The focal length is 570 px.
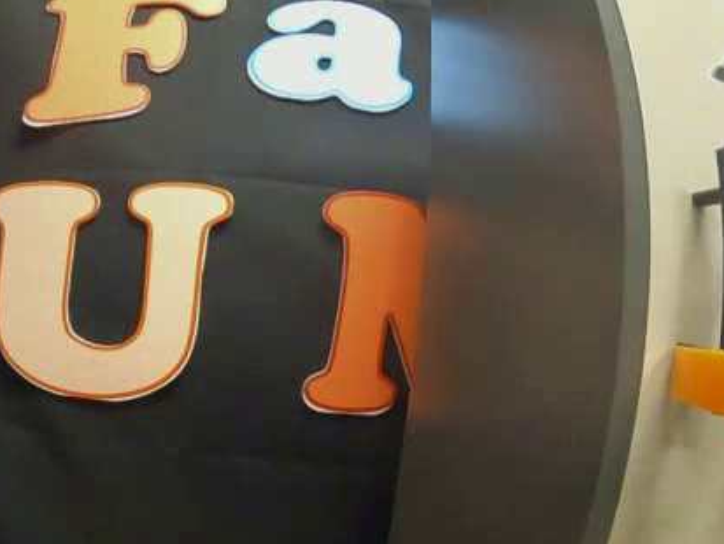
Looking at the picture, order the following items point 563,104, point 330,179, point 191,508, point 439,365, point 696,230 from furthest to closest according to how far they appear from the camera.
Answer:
point 330,179 > point 191,508 > point 439,365 > point 563,104 > point 696,230

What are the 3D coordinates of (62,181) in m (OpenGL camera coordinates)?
(-0.409, 0.163, -0.712)

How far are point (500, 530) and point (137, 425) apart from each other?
0.515 metres

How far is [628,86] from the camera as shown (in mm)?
288

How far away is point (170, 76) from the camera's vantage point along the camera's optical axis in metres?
0.781

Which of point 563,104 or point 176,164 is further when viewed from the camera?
point 176,164

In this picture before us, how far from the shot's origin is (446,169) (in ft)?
1.875

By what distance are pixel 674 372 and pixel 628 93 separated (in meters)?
0.177

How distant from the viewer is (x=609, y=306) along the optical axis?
11.06 inches

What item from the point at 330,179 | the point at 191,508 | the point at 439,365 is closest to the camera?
the point at 439,365

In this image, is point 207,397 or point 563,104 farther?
point 207,397

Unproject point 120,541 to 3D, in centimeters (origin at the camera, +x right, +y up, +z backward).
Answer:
(-33.2, -40.8, -64.3)

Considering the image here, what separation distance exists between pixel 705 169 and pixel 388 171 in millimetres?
544

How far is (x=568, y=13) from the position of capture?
1.105ft

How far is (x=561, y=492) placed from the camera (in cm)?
28.2

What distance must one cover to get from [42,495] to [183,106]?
2.182ft

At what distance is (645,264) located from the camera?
27.1 centimetres

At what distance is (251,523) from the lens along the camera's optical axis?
675mm

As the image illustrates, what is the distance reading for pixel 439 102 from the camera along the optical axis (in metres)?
0.608

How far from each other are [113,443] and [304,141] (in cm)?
53.9

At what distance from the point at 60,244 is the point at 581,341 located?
666 millimetres

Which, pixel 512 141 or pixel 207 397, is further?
pixel 207 397

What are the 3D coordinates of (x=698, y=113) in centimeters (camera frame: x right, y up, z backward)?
(20.5, 12.2, -28.9)
